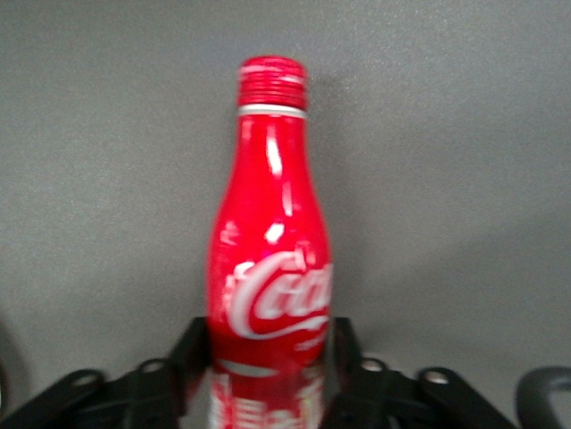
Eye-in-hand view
Question: Please report the distance between the lens and point (296,280).
Answer: 12.3 centimetres

Question: Please report the distance between the lens and point (227,384).
Answer: 13.2 centimetres

Question: How far is point (177,178) from me, looking through this camera?
Answer: 16.6 centimetres

Question: Point (68,318) — depth?
Answer: 17.2 centimetres

Question: what is distance of point (490,264) to the camera
Answer: 16.8 centimetres

Question: How far into the scene is point (208,128), counting from the camera?
Answer: 16.4 centimetres

Question: What's the depth to point (321,162)?
Answer: 16.4 centimetres

Question: If you measured straight from point (321,162) to point (490,264) with a ruler, what would you get?
Answer: 9.7 centimetres

